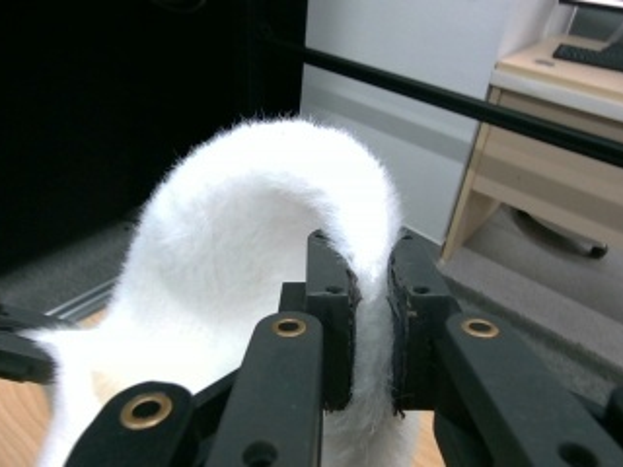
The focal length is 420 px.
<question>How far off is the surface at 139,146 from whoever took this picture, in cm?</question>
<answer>That's 149.1 cm.</answer>
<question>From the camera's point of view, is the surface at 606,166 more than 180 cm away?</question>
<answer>No.</answer>
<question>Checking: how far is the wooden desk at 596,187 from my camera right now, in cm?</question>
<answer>It's 113.0 cm away.</answer>
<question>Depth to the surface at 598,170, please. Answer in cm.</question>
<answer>The camera is 110.8 cm from the surface at 598,170.</answer>
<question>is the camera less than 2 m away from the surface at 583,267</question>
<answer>Yes.</answer>
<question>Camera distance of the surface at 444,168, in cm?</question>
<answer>The surface at 444,168 sits about 140.0 cm away.</answer>
